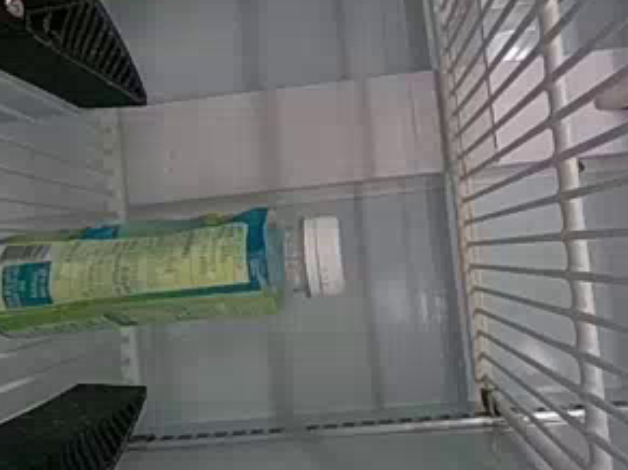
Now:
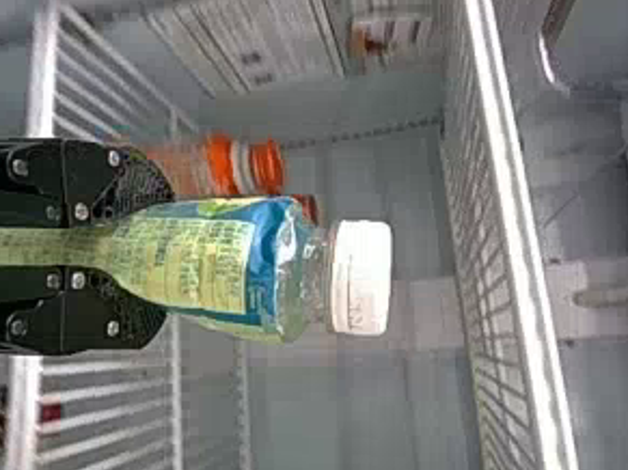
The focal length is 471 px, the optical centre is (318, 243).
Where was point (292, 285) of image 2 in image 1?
moved
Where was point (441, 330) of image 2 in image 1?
[412, 145]
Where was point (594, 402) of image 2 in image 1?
[606, 240]
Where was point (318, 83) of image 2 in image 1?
out of view
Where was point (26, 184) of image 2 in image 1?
moved
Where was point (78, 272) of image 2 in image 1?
moved
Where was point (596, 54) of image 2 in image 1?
out of view
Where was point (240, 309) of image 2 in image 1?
moved
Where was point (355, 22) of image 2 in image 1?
out of view
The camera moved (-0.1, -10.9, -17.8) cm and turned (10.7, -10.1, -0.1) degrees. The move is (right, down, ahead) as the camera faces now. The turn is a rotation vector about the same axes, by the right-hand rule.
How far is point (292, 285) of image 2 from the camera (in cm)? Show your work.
Match in image 1: it moved, so can't triangulate
Estimated depth ~ 15.4 cm
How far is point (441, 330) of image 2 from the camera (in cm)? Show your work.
Match in image 1: (412, 145)
Lens distortion: small
Without the rotation = (412, 145) rotated by (-10.7, 10.1, 0.1) degrees = (500, 232)
Parallax in y = 232 - 330 = -98 px
Pixels from centre = 232 - 243 = -11 px
Depth = (focal length * move down - pixels from centre * move ahead) / parallax = (471 * (-10.9) - (-11) * (-17.8)) / (-98) = (-5133.9 - 195.8) / (-98) = -5329.7 / (-98) = 54.4 cm
